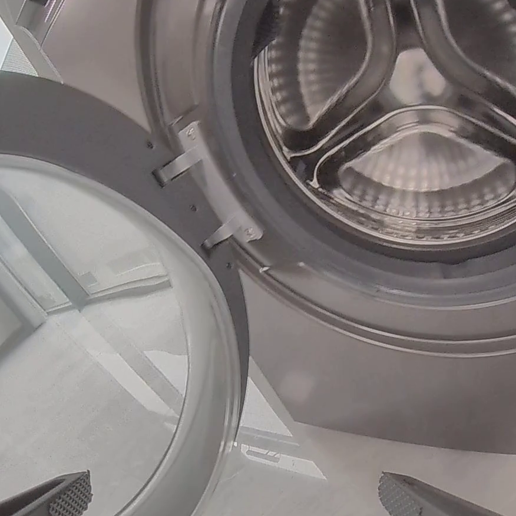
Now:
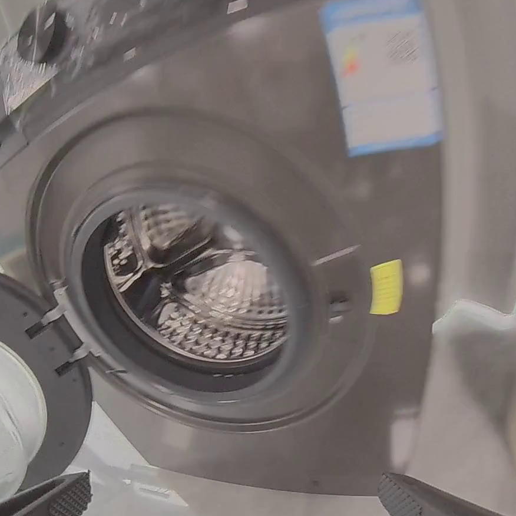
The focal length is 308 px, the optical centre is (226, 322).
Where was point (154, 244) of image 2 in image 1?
[297, 121]
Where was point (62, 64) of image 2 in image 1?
out of view
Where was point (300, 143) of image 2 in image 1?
out of view
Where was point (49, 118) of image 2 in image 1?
out of view
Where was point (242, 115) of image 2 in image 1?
out of view
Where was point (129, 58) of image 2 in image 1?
out of view
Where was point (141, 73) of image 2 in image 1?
out of view
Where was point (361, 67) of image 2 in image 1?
out of view
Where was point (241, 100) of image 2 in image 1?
out of view
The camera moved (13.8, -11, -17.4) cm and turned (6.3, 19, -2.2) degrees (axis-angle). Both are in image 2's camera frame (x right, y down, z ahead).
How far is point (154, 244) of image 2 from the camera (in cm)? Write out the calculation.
Same point in image 1: (297, 121)
Lens distortion: too large to triangulate
Estimated depth ≈ 69.6 cm
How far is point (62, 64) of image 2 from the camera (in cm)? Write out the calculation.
Same point in image 1: out of view, so can't triangulate
Estimated depth ≈ 21.1 cm
